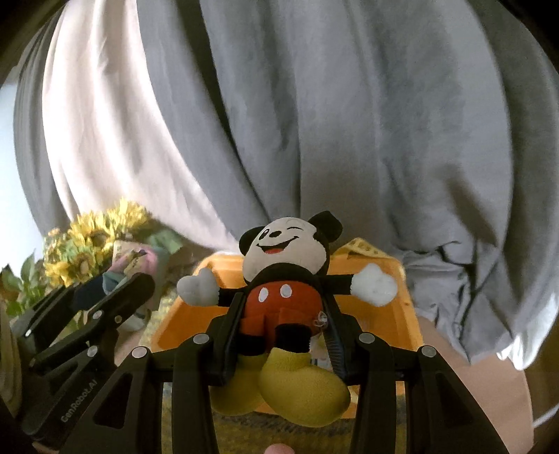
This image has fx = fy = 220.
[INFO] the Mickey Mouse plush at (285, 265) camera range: 4.6 in
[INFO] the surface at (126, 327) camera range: 14.2 in
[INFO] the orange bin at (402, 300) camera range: 8.3 in
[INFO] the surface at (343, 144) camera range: 9.0 in
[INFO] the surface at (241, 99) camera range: 9.2 in
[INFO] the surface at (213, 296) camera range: 4.7 in
